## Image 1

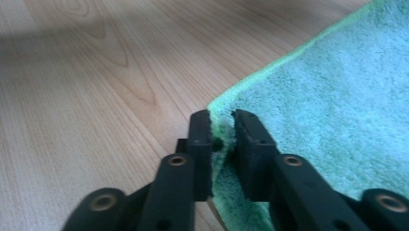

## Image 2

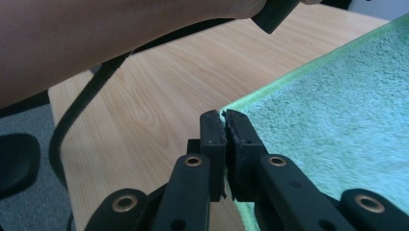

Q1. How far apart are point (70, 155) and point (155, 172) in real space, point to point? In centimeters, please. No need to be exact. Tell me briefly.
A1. Best guess: 10 cm.

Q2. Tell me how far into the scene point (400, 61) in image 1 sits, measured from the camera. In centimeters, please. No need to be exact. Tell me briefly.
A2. I'd say 14 cm.

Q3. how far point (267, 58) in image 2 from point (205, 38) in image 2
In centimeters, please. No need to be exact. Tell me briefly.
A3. roughly 13 cm

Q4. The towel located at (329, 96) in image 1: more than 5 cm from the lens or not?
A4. Yes.

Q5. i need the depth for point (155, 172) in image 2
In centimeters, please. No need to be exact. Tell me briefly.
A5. 20 cm.

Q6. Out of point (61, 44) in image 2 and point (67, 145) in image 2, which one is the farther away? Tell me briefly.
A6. Probably point (67, 145) in image 2.

